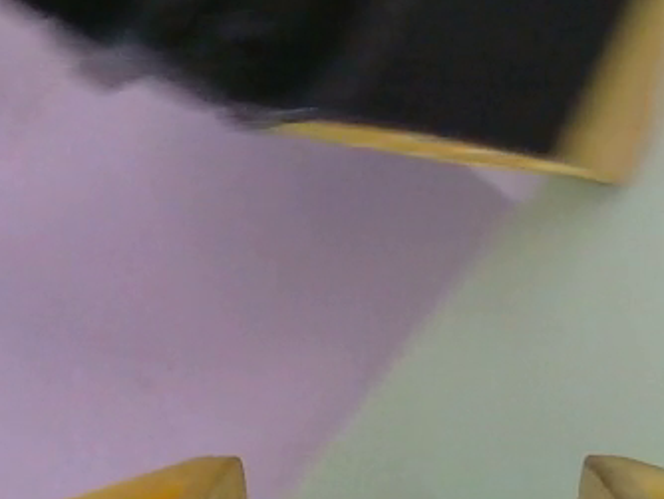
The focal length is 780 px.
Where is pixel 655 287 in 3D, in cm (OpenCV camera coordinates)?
(6.8, 0.8, 15.9)

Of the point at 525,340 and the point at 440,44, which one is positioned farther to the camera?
the point at 525,340

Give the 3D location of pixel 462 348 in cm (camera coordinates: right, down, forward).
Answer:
(2.8, 2.2, 16.9)

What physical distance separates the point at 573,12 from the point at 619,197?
0.255 feet

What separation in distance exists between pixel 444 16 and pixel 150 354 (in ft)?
0.424

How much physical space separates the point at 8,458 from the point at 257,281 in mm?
75

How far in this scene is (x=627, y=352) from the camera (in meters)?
0.158

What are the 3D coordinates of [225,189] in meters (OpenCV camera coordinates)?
(-0.027, -0.015, 0.202)

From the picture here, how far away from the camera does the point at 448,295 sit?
0.571 ft

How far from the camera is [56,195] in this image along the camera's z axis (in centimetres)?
21.9

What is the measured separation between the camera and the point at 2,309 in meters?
0.213

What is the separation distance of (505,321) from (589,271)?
21 mm

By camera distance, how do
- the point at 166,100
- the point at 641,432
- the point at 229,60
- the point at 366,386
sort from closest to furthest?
the point at 229,60 → the point at 641,432 → the point at 366,386 → the point at 166,100

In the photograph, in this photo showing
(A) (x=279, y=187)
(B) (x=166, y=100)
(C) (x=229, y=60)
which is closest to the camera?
(C) (x=229, y=60)

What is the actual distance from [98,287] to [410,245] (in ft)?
0.269

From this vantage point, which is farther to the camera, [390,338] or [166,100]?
[166,100]

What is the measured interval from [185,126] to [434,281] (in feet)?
0.270

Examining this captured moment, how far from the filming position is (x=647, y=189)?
0.166 m

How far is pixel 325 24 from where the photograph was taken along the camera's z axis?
9.4 centimetres

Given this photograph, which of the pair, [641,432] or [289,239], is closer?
[641,432]

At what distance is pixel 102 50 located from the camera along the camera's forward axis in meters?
0.100

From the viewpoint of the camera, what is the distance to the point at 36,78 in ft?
0.771

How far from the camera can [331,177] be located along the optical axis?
0.193 metres
